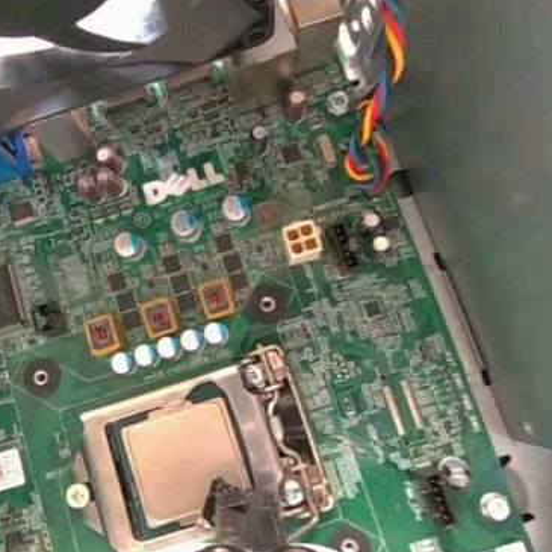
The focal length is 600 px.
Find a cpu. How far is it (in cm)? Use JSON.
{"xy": [182, 454], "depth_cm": 17.8}
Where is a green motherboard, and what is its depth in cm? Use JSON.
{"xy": [220, 312], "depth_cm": 18.5}
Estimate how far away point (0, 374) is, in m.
0.19
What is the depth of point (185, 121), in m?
0.20
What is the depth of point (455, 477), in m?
0.17
